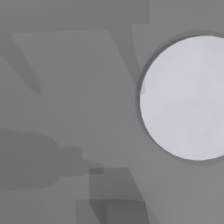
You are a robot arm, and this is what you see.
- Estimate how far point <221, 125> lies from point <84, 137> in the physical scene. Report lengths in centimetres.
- 9.7 cm
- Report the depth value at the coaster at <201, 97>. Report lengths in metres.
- 0.181 m
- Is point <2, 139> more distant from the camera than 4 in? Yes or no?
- yes
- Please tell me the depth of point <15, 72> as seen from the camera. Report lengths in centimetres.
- 18.2 cm
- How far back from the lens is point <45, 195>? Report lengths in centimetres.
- 19.9 cm
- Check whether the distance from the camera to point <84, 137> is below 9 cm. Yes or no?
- no
